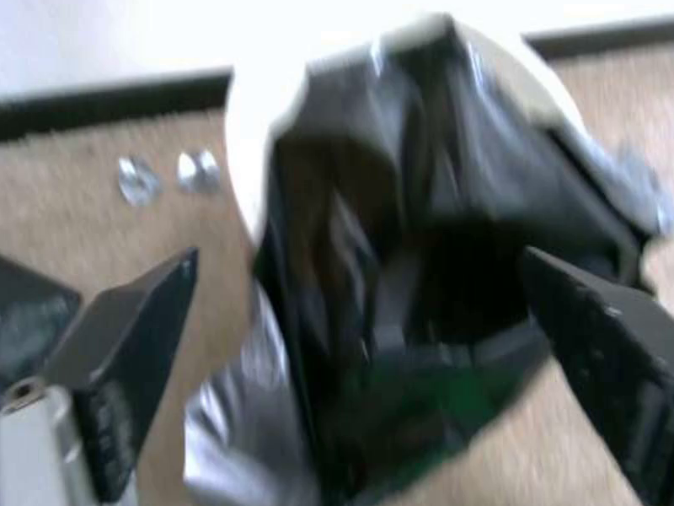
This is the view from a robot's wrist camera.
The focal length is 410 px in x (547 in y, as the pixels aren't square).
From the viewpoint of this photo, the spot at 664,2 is 30.8 inches away.
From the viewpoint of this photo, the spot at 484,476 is 18.4 inches away.
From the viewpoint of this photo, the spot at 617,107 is 29.6 inches away.
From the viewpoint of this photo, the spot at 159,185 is 21.3 inches away.
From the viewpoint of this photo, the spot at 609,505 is 18.9 inches away.
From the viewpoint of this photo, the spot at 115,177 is 21.1 inches away.
